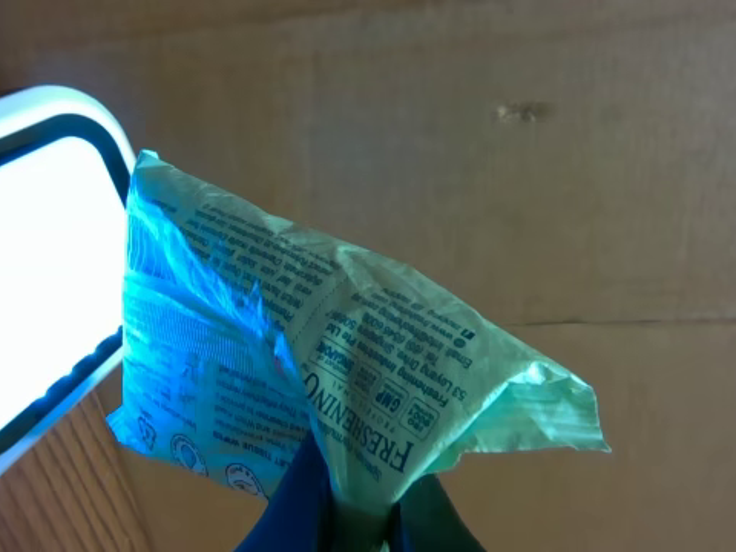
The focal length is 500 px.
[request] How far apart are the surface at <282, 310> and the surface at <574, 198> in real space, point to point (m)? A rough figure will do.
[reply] 0.17 metres
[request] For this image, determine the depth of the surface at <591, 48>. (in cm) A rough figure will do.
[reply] 19 centimetres
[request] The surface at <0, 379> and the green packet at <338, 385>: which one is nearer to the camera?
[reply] the green packet at <338, 385>
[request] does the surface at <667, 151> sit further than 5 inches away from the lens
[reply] yes
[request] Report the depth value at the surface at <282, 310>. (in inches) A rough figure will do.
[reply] 3 inches
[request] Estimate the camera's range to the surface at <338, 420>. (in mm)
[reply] 77 millimetres
